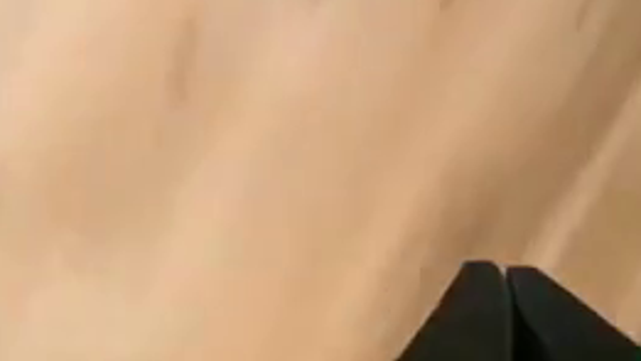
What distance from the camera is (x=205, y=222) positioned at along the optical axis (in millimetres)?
388

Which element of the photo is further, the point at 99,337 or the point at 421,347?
the point at 99,337

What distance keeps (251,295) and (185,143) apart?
8.0cm

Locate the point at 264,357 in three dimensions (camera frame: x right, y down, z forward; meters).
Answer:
(-0.026, 0.087, 0.401)

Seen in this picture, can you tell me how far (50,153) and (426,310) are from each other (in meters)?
0.19

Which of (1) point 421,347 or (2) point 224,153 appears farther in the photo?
(2) point 224,153

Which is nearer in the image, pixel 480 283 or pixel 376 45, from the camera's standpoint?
pixel 480 283

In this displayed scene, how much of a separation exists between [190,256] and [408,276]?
10.8 cm

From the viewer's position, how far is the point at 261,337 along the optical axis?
399 mm

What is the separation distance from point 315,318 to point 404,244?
0.06m

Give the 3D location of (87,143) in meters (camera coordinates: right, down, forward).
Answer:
(-0.102, -0.017, 0.375)

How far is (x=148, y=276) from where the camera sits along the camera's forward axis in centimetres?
38.7

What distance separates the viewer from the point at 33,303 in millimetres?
381

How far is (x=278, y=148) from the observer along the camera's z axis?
38.9cm

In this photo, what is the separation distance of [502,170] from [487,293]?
324 millimetres

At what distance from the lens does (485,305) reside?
3.48 inches

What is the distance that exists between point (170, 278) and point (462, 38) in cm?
18.4

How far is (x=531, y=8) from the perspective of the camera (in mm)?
399

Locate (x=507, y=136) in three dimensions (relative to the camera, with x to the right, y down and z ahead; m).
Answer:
(0.097, -0.023, 0.406)

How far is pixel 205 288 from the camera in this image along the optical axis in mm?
392

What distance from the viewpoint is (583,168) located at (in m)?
0.41
